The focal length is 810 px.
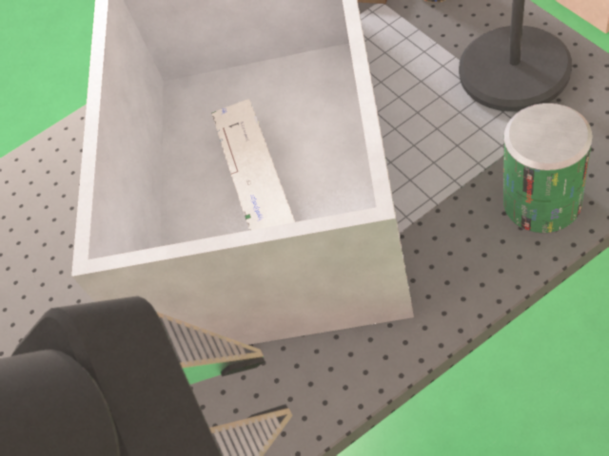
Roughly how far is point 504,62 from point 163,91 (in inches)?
15.70

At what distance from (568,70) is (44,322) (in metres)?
0.70

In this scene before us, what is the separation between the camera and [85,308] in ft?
1.01

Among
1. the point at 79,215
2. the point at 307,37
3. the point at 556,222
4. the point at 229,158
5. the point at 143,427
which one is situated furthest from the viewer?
the point at 307,37

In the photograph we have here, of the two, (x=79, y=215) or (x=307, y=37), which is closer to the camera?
(x=79, y=215)

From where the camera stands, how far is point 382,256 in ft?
2.17

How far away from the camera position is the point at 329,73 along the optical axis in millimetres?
941

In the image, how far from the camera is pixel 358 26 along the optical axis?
73.6cm

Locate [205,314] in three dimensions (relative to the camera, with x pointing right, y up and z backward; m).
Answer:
(-0.088, -0.077, -0.719)

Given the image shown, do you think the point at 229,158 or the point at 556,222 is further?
the point at 229,158

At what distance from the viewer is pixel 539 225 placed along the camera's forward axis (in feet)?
2.52

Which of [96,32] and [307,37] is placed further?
[307,37]

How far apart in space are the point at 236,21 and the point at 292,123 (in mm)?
133

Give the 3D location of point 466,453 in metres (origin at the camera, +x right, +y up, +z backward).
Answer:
(0.313, -0.436, -1.568)

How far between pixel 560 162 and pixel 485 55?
24.1 centimetres

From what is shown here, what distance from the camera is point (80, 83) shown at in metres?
2.35

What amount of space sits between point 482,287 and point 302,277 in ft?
0.62

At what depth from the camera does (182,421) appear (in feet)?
0.99

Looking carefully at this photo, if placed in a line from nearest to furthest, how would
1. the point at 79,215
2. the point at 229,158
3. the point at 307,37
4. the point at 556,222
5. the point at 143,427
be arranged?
the point at 143,427
the point at 79,215
the point at 556,222
the point at 229,158
the point at 307,37

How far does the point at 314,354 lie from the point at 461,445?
0.92 m

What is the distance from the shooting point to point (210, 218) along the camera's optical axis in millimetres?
862

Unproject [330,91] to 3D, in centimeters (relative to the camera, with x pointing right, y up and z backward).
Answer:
(3.0, 15.5, -92.5)

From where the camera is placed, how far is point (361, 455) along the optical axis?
1.61 metres
